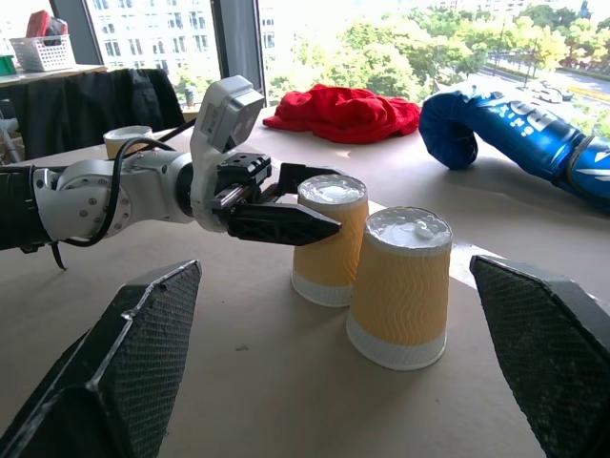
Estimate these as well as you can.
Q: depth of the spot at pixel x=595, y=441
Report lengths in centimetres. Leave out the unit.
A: 6.3
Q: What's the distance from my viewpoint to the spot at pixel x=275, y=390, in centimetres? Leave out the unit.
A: 22.7
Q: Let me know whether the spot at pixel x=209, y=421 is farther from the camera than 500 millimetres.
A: No
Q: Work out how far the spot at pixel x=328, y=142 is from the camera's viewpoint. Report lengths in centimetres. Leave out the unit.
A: 62.7
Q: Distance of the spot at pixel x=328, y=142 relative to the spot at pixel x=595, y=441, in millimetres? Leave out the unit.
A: 592
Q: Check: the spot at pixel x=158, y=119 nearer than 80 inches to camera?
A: Yes
